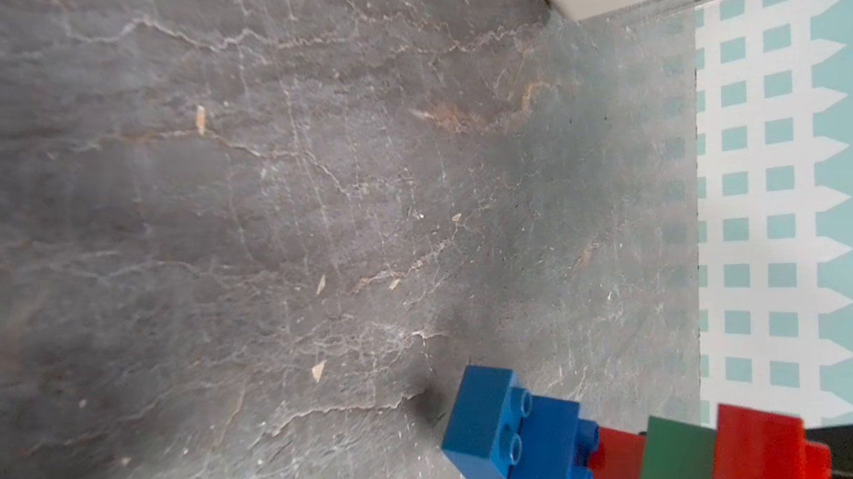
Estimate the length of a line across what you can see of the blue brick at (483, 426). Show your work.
Physical size ≈ 2.5 cm
Endpoints: (449, 420), (520, 434)
Size in the image = √((520 - 449)² + (434 - 420)²) = 72 px
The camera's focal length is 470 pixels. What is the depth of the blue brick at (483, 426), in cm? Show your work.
Depth = focal length × physical size / size in the image = 470 × 2.5 / 72 = 16.3 cm
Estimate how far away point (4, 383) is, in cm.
8.8
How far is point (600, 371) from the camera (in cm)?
33.6
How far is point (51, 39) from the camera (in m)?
0.09
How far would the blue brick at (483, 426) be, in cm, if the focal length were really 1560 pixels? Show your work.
Depth = focal length × physical size / size in the image = 1560 × 2.5 / 72 = 54.2 cm
